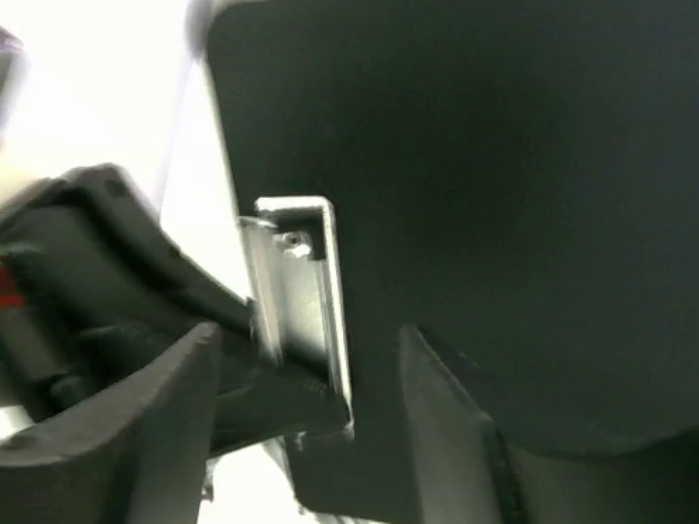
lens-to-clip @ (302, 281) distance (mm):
176
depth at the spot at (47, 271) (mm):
158
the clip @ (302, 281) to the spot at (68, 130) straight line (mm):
691
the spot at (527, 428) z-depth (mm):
80
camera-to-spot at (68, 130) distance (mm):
729
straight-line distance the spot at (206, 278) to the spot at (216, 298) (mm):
9
